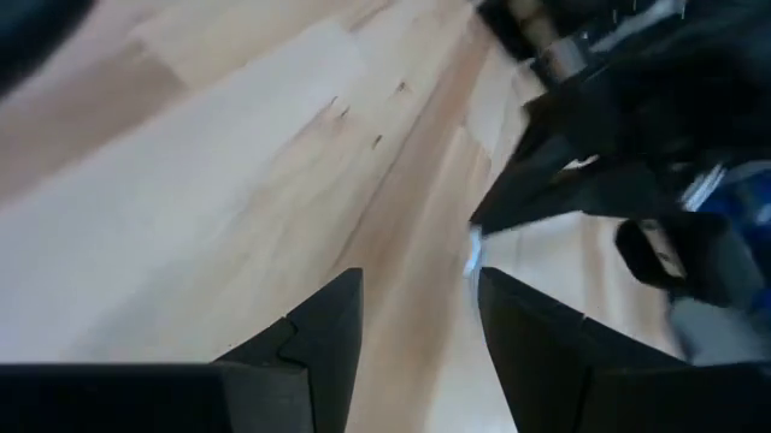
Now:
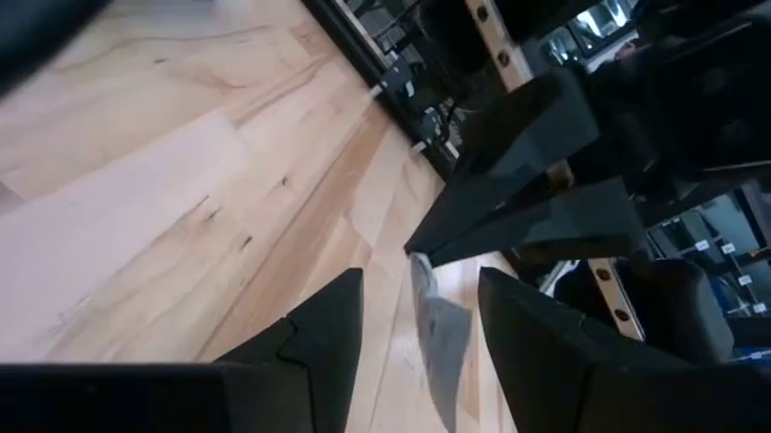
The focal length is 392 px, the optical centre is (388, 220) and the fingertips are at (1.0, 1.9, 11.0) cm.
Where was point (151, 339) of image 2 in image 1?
[310, 219]
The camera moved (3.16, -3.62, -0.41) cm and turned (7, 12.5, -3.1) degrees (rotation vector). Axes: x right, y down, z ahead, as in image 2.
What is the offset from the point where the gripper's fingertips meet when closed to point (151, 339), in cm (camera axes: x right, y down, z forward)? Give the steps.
Same point in image 1: (310, 219)
Lens distortion: small
Corrected for the turn = (310, 219) rotated by (-7, -12.5, 3.1) degrees = (213, 262)
Parallax in y = 262 - 339 = -77 px
Pixels from centre = 262 - 220 = 42 px
Depth = (focal length * move down - pixels from centre * move ahead) / parallax = (392 * (-3.62) - 42 * (-0.41)) / (-77) = (-1419.04 - (-17.22)) / (-77) = -1401.82 / (-77) = 18.2 cm
Right of the camera = (x - centre x) * depth / focal length = (151 - 388) * 18.2 / 392 = -11.0 cm
Down from the camera = (y - centre y) * depth / focal length = (339 - 220) * 18.2 / 392 = 5.5 cm
Offset = (right, down, depth) - fingertips = (-11.0, 5.5, 18.2) - (1.0, 1.9, 11.0) = (-12.0, 3.6, 7.2) cm
Between the fingers? no
